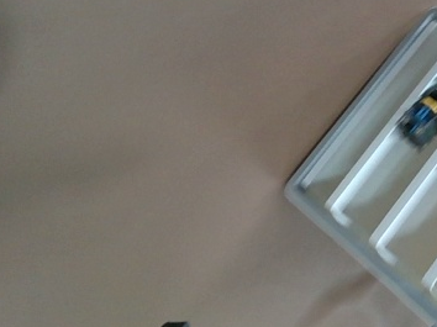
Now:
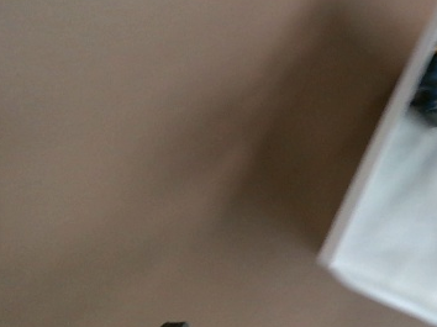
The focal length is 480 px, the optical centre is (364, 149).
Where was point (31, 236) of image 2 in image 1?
[48, 76]
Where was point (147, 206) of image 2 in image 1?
[143, 84]
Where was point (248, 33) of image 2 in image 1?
out of view
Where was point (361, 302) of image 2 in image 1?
[301, 230]
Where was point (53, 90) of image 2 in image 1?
out of view
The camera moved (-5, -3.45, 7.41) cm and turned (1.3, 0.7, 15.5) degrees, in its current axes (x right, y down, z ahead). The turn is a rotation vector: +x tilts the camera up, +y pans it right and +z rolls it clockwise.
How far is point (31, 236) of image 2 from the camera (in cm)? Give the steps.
In image 1: (48, 76)
Lens distortion: small
Without the rotation = (48, 76) rotated by (-1.3, -0.7, -15.5) degrees = (33, 175)
Shift in y = 175 − 236 = -61 px
Pixels from centre = 175 − 149 = 26 px
Depth = (focal length × move down − pixels from centre × move ahead) / shift = (480 × (-3.45) − 26 × 7.41) / (-61) = (-1656 − 192.66) / (-61) = -1848.66 / (-61) = 30.3 cm
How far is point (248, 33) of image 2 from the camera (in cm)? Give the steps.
In image 1: out of view, so can't triangulate
Depth ≈ 36.5 cm
